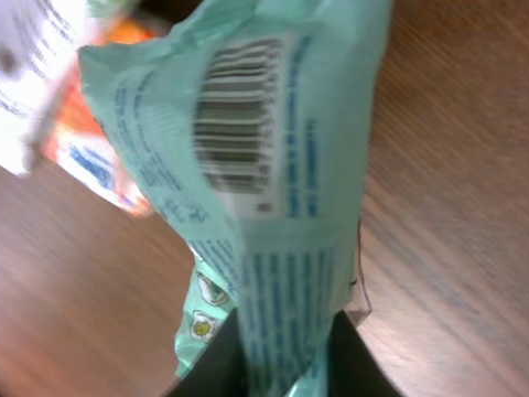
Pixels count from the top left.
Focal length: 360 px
side offset the barcode - Left 1 cm.
Tool tip up/down in camera frame to the barcode - Up.
